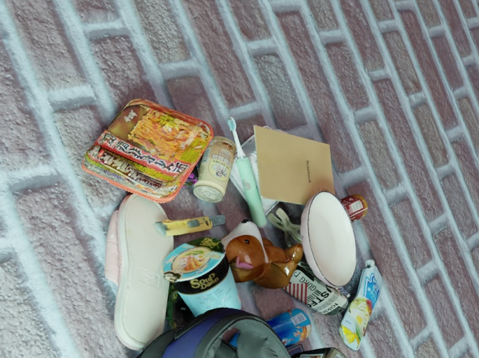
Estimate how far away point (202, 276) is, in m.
0.987
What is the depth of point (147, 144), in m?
1.019
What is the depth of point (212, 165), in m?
1.157
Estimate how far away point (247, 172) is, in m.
1.191
